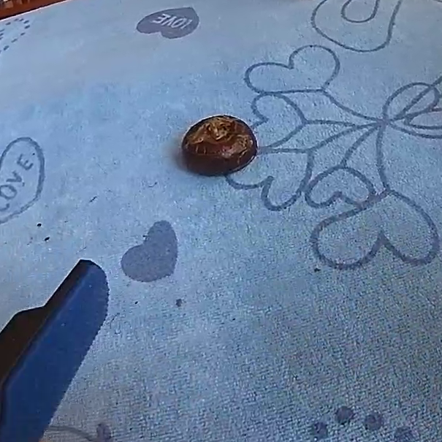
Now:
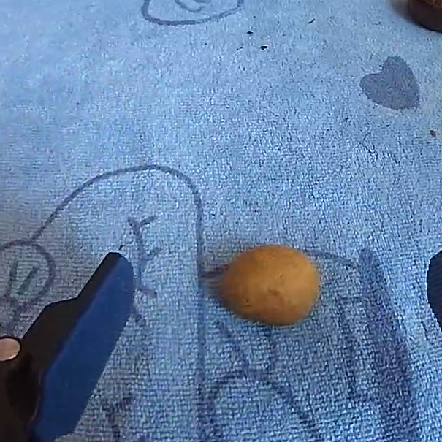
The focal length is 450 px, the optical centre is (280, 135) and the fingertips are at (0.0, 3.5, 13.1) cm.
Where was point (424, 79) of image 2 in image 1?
[186, 240]
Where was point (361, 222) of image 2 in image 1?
[100, 400]
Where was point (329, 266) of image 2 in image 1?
[72, 438]
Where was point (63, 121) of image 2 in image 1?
out of view
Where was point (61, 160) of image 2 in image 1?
out of view
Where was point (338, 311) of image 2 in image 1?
out of view
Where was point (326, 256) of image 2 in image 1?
[71, 430]
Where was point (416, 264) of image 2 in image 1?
[143, 436]
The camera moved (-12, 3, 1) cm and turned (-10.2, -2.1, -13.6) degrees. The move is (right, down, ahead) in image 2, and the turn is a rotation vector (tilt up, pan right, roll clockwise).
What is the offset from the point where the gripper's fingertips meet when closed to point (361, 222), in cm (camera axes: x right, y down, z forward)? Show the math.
Same point in image 1: (100, 400)
Lens distortion: too large to triangulate
Depth ≈ 16.1 cm
Right of the camera = (x − centre x) × depth / focal length = (361 − 280) × 16.1 / 450 = 2.9 cm
Down from the camera = (y − centre y) × depth / focal length = (222 − 135) × 16.1 / 450 = 3.1 cm
From the fingertips = (right, down, depth) − fingertips = (2.9, 3.1, 16.1) − (0.0, 3.5, 13.1) = (2.9, -0.4, 3.0) cm
Would the fingertips close on that exact spot? no
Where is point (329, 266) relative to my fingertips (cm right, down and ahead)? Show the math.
Same point in image 1: (72, 438)
Lens distortion: too large to triangulate
Depth ≈ 14.9 cm
Right of the camera ≈ 1.7 cm
Down from the camera ≈ 4.5 cm
From the fingertips = (right, down, depth) − fingertips = (1.7, 4.5, 14.9) − (0.0, 3.5, 13.1) = (1.7, 1.0, 1.8) cm
Would the fingertips close on that exact spot? no
